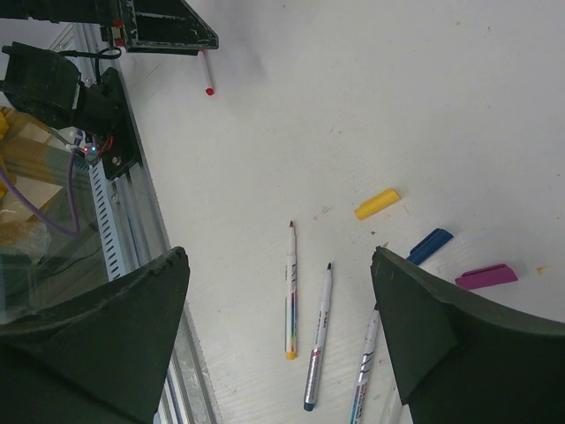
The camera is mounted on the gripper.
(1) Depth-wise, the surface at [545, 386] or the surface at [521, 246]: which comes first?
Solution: surface at [545, 386]
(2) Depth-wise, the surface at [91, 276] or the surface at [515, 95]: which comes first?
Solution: surface at [515, 95]
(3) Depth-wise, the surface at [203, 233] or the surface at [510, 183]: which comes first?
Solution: surface at [510, 183]
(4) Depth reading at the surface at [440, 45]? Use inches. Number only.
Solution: 12.6
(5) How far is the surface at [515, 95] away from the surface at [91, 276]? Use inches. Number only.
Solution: 22.3
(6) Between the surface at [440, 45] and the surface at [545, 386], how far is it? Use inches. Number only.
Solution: 13.4
